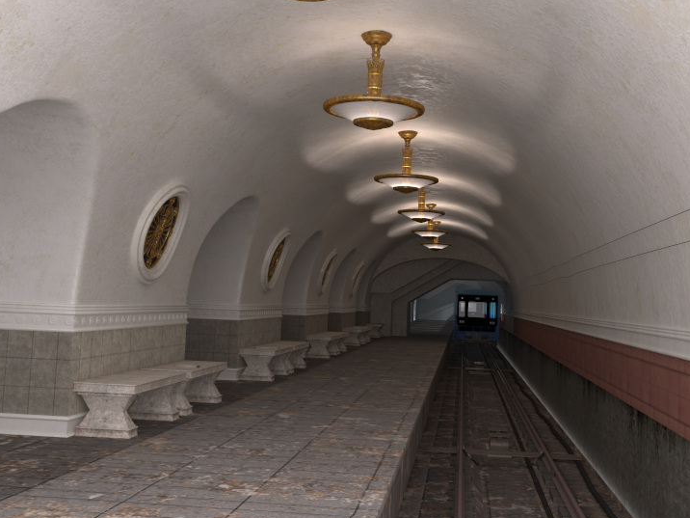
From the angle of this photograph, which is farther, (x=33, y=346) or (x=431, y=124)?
(x=431, y=124)

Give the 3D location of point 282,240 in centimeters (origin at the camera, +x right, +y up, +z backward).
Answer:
(-115, 34, -1585)

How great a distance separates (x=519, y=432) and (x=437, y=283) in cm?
1844

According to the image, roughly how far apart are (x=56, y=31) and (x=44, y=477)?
3.20 metres

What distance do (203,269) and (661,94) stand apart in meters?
9.55

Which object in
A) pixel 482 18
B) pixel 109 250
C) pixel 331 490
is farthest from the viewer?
pixel 109 250

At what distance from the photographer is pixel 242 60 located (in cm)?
832

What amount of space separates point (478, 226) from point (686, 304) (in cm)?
1824

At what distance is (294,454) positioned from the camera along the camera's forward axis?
760 cm

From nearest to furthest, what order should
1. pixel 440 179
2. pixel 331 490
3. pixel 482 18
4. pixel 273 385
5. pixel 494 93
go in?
1. pixel 331 490
2. pixel 482 18
3. pixel 494 93
4. pixel 273 385
5. pixel 440 179

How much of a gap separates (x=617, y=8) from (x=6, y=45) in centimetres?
402

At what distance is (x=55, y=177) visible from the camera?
7.92 meters

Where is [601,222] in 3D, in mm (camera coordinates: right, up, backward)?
(3125, 445, -10285)

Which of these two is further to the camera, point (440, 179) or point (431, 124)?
point (440, 179)

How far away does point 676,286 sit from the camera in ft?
24.9

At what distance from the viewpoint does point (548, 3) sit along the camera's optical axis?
20.4ft

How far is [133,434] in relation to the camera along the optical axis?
326 inches

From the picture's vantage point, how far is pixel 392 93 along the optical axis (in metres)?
10.8

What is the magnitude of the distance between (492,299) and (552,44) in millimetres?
34171

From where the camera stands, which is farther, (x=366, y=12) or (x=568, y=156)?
(x=568, y=156)

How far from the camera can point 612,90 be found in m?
6.81

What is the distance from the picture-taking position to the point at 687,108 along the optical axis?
5665 mm

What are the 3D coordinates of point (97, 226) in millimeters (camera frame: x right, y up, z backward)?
(-2387, 319, -8348)
